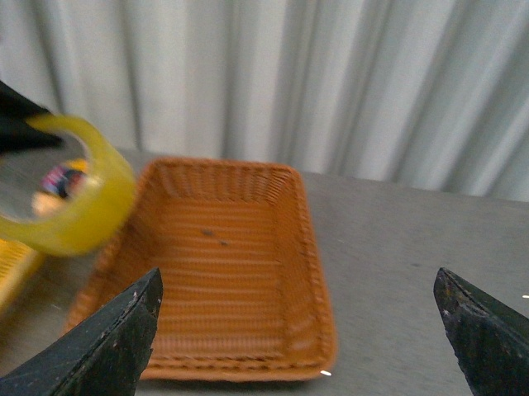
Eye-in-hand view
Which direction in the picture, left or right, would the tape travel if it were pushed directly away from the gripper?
left
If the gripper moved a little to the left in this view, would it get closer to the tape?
yes
